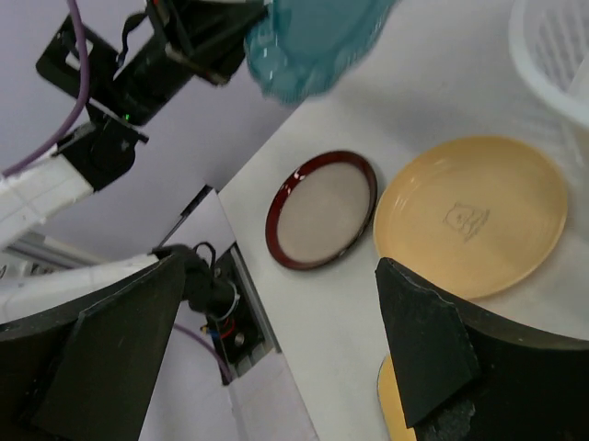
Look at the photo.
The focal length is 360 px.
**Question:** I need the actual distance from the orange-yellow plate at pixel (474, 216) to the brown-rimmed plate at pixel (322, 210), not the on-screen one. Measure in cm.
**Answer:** 22.1 centimeters

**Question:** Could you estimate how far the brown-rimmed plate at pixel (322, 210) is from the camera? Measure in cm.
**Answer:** 55.3 centimeters

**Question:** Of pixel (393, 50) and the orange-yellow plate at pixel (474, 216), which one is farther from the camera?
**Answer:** pixel (393, 50)

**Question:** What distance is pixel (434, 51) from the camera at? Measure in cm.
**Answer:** 56.0 centimeters

